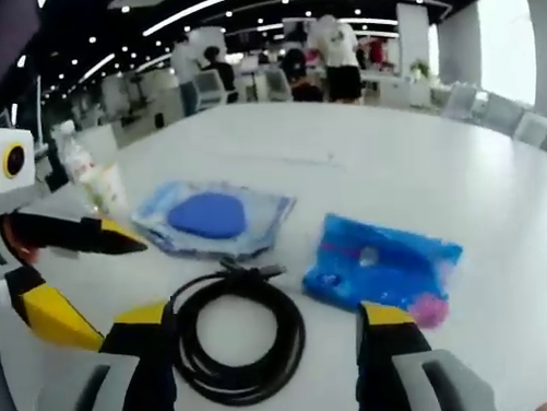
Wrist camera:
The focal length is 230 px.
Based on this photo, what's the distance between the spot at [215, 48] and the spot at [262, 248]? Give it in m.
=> 3.15 m
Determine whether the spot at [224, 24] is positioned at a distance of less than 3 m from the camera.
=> no
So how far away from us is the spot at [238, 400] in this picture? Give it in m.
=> 0.11 m
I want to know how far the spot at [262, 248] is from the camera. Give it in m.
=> 0.21 m
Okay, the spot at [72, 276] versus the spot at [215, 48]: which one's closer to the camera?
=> the spot at [72, 276]
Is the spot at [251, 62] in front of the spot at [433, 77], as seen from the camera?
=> no
